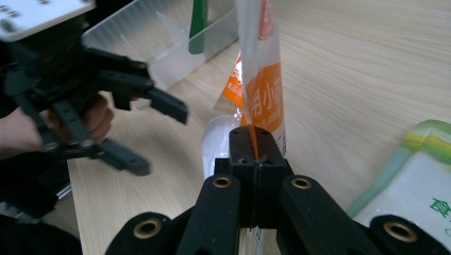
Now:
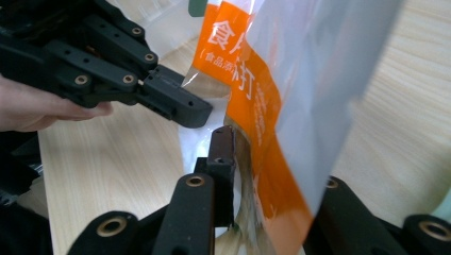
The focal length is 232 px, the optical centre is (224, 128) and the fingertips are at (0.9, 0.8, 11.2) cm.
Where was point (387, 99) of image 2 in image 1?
[346, 109]
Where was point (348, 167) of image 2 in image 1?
[316, 164]
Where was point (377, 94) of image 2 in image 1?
[338, 105]
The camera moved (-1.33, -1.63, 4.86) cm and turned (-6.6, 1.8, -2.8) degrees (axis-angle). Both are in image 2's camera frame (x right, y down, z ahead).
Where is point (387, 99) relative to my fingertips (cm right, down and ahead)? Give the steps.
Same point in image 1: (346, 109)
Lens distortion: small
Without the rotation = (346, 109) rotated by (6.6, -1.8, 2.8) degrees = (340, 88)
Shift in x = 340 - 387 = -47 px
Pixels from centre = 340 - 224 = 116 px
Depth = (focal length * move right - pixels from centre * move ahead) / shift = (232 * (-1.33) - 116 * 4.86) / (-47) = (-308.56 - 563.76) / (-47) = -872.32 / (-47) = 18.6 cm
Right of the camera: about 13.2 cm
Down from the camera: about -2.4 cm
From the fingertips = (right, down, depth) - fingertips = (13.2, -2.4, 18.6) - (0.9, 0.8, 11.2) = (12.3, -3.2, 7.4) cm
Between the fingers? no
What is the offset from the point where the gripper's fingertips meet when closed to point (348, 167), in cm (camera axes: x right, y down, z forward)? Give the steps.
Same point in image 1: (316, 164)
Lens distortion: small
Without the rotation = (316, 164) rotated by (6.6, -1.8, 2.8) degrees = (305, 141)
Shift in x = 305 - 348 = -43 px
Pixels from centre = 305 - 224 = 81 px
Depth = (focal length * move right - pixels from centre * move ahead) / shift = (232 * (-1.33) - 81 * 4.86) / (-43) = (-308.56 - 393.66) / (-43) = -702.22 / (-43) = 16.3 cm
Right of the camera = (x - centre x) * depth / focal length = (348 - 224) * 16.3 / 232 = 8.7 cm
Down from the camera = (y - centre y) * depth / focal length = (167 - 128) * 16.3 / 232 = 2.7 cm
From the fingertips = (right, down, depth) - fingertips = (8.7, 2.7, 16.3) - (0.9, 0.8, 11.2) = (7.8, 1.9, 5.1) cm
Between the fingers? no
